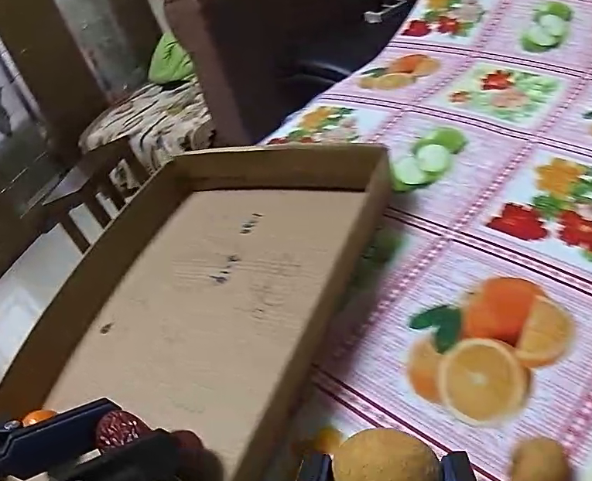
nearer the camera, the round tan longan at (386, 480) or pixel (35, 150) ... round tan longan at (386, 480)
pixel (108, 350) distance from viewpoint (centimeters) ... 30.8
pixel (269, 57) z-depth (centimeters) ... 141.4
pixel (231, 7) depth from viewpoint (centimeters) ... 125.7
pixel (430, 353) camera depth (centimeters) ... 22.6
